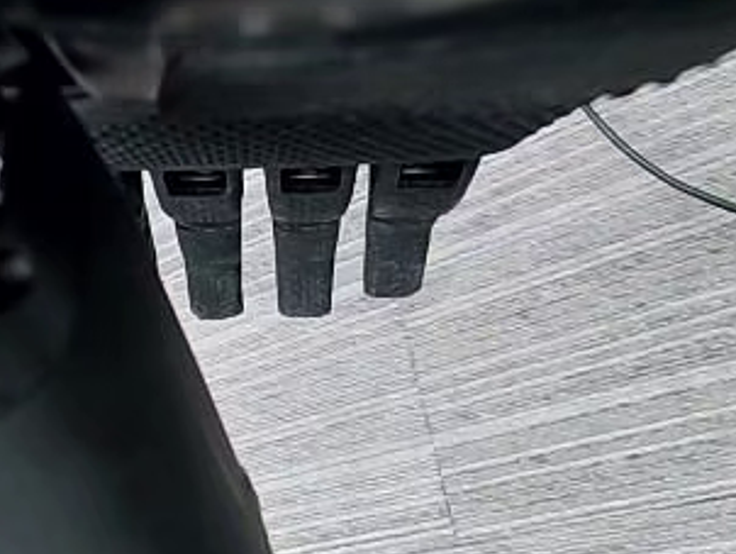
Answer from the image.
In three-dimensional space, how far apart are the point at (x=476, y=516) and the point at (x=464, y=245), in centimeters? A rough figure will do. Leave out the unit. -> 25
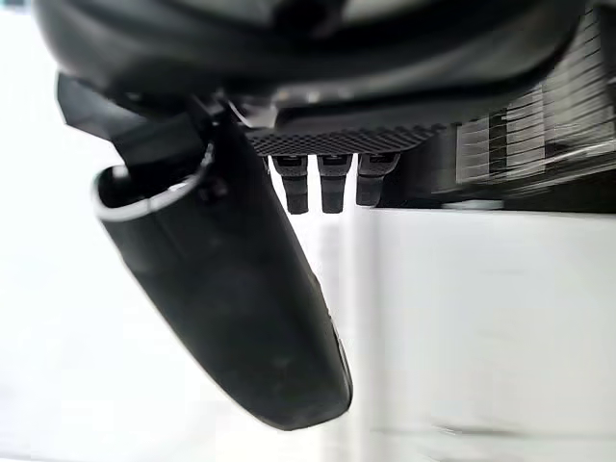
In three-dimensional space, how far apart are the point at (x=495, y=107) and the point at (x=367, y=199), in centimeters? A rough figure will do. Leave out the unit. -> 12
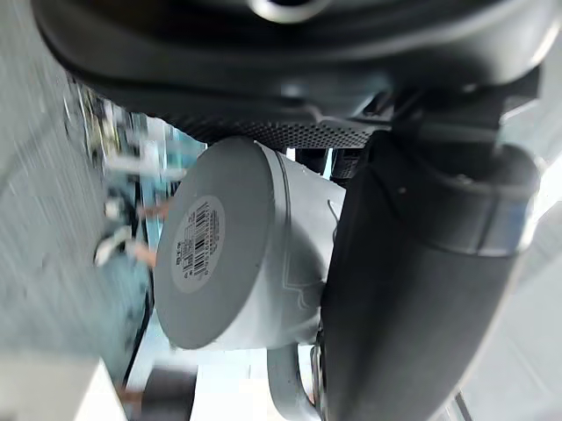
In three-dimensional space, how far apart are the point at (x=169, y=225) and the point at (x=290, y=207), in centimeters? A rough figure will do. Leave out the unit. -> 6
